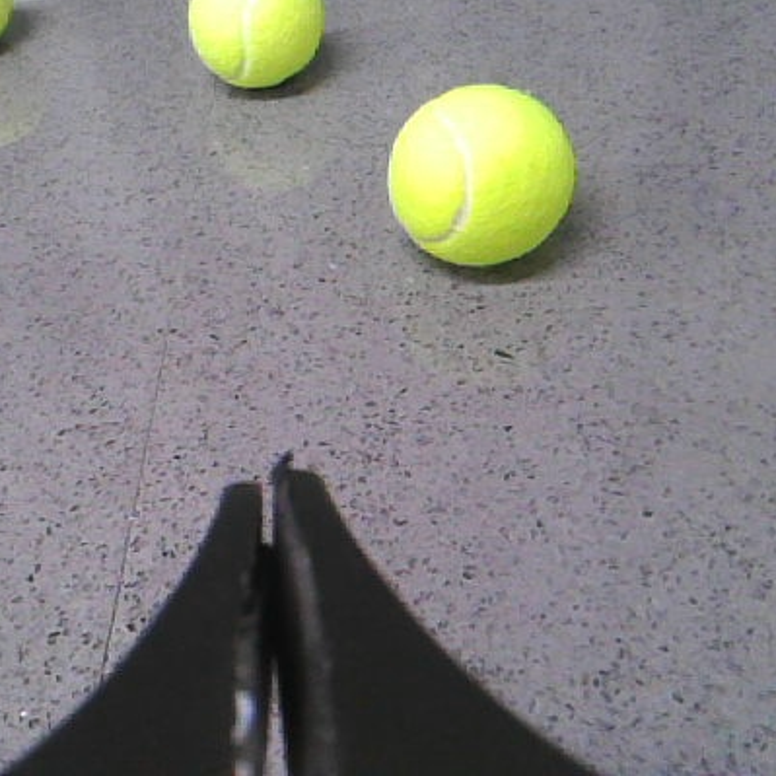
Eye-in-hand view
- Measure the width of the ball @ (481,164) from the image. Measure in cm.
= 6.6
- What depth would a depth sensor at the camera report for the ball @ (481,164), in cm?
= 33.1
